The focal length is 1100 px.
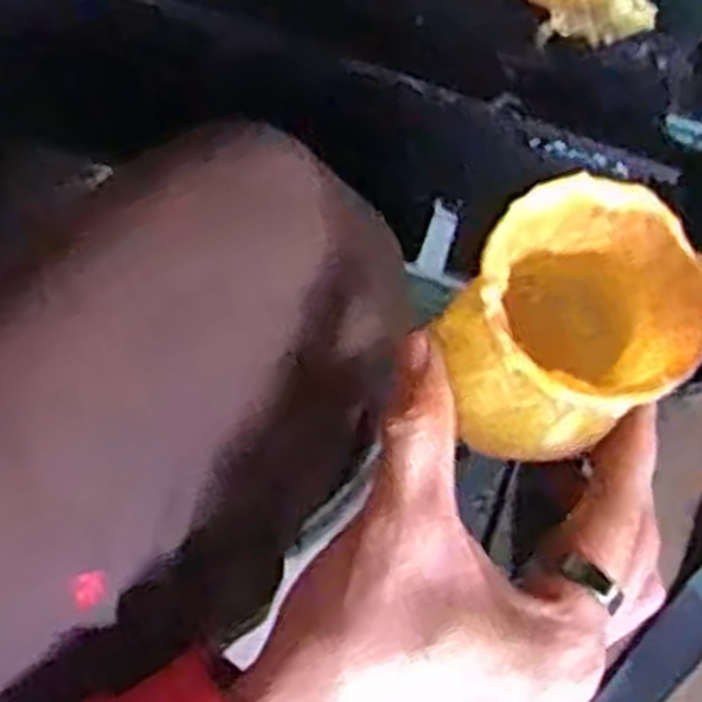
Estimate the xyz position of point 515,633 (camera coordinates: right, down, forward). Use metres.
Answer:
(0.043, 0.073, 0.290)

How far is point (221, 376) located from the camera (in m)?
0.341

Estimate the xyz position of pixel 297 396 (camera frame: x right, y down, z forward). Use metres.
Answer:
(-0.018, 0.015, 0.361)

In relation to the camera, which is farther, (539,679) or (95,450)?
(95,450)

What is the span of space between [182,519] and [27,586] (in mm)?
48

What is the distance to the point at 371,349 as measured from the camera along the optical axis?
0.373 metres

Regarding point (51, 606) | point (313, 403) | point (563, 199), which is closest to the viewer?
point (563, 199)

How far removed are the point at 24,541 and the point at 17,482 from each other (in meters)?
0.017

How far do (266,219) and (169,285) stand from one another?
0.122 feet

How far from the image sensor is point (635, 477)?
30.9cm

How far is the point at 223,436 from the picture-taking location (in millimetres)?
342

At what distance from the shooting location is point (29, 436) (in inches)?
13.03

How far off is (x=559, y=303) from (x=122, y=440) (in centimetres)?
14.1

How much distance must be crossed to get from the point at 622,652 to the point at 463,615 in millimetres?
194

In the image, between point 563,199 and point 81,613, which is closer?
point 563,199

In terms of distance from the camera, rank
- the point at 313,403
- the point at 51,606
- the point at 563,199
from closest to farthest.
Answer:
1. the point at 563,199
2. the point at 51,606
3. the point at 313,403

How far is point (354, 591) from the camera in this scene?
11.60 inches

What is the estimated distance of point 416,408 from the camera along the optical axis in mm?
307

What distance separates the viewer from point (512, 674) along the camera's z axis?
11.37 inches

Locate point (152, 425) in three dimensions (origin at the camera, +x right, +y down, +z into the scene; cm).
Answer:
(-6.0, 2.2, 33.6)

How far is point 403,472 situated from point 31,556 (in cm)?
11.3

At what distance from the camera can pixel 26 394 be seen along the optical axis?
33.2cm

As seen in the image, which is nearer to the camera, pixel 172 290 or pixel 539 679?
pixel 539 679
